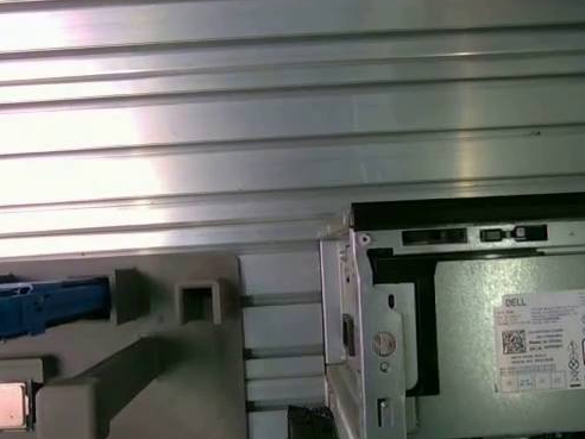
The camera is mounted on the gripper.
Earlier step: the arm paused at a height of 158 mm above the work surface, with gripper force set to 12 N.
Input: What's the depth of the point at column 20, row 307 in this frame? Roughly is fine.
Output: 20 centimeters
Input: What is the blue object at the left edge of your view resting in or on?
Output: The grey fixture
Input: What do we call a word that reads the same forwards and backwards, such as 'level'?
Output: A word that reads the same in both directions is called a palindrome.
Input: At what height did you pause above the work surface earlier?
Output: You paused at a height of 158 mm above the work surface.
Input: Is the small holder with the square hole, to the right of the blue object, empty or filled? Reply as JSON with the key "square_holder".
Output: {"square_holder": "empty"}
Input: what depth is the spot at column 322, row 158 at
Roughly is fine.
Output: 37 centimeters
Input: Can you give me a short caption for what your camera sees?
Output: A Dell-labelled metal computer unit and a grey fixture sit on a ridged metal work surface.
